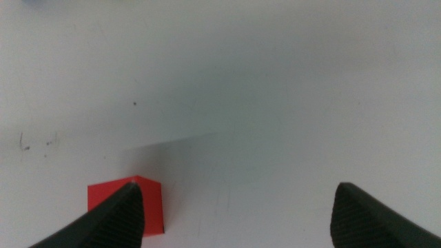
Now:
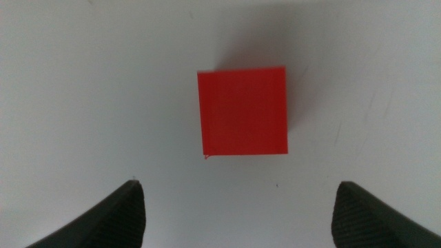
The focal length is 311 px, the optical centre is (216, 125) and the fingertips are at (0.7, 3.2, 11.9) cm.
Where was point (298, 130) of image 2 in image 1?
[173, 228]
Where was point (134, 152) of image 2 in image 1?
out of view
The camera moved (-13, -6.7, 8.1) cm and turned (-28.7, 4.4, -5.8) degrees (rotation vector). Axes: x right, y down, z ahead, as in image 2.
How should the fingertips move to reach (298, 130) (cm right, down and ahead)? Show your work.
Same point in image 1: (173, 228)
Lens distortion: small
Corrected for the turn = (173, 228) rotated by (28.7, -4.4, 5.8) degrees = (148, 63)
Disparity in x = 148 − 298 = -150 px
Pixels from centre = 148 − 216 = -68 px
Depth = (focal length × move right − pixels from centre × move ahead) ÷ disparity = (311 × (-13) − (-68) × 8.1) ÷ (-150) = (-4043 − (-550.8)) ÷ (-150) = -3492.2 ÷ (-150) = 23.3 cm
Right of the camera = (x − centre x) × depth ÷ focal length = (298 − 216) × 23.3 ÷ 311 = 6.1 cm
Down from the camera = (y − centre y) × depth ÷ focal length = (130 − 125) × 23.3 ÷ 311 = 0.4 cm
From the fingertips = (right, down, depth) − fingertips = (6.1, 0.4, 23.3) − (0.7, 3.2, 11.9) = (5.4, -2.8, 11.4) cm
Would the fingertips close on that exact spot? no
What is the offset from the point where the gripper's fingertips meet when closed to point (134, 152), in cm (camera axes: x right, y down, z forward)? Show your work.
Same point in image 1: out of view, so can't triangulate
Estimated depth ≈ 24.3 cm
Right of the camera = (x − centre x) × depth ÷ focal length = (134 − 216) × 24.3 ÷ 311 = -6.4 cm
Down from the camera = (y − centre y) × depth ÷ focal length = (152 − 125) × 24.3 ÷ 311 = 2.1 cm
From the fingertips = (right, down, depth) − fingertips = (-6.4, 2.1, 24.3) − (0.7, 3.2, 11.9) = (-7.1, -1.1, 12.4) cm
Would the fingertips close on that exact spot? no
